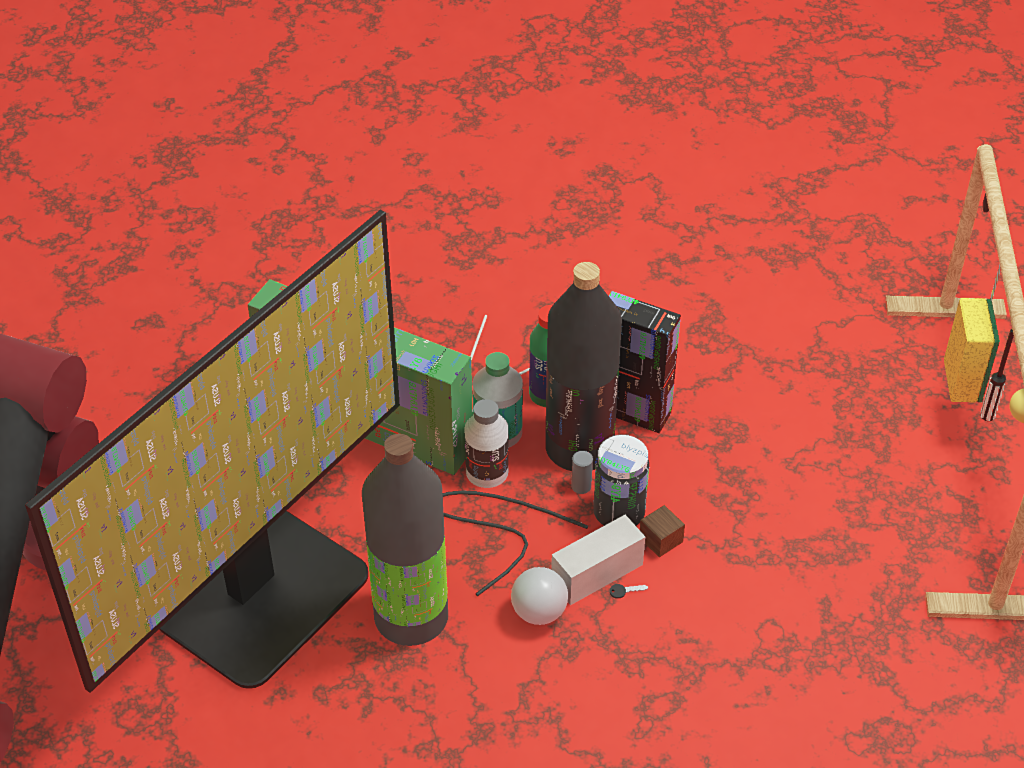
In terms of distance to the camera, which is greater: the screwdriver @ (996, 386) or pixel (751, 258)? Pixel (751, 258).
Depth estimate for the ball @ (539, 595), please. (in m) No need to be exact. 2.1 metres.
distance from camera to the box @ (646, 362), in m? No need to be exact. 2.2 metres.
If you stretched a string from the screwdriver @ (996, 386) straight to the ball @ (539, 595), how long would it be, in m? No need to be exact. 0.6 metres.
Does pixel (609, 424) fall at a range of less than 5 metres from the camera? Answer yes or no. Yes.
How far are pixel (751, 258) and pixel (88, 149) from each other, in m? No need to be exact. 1.0 metres.
The cylinder @ (582, 472) is how far from the camera, in m? No need to be exact. 2.2 metres.
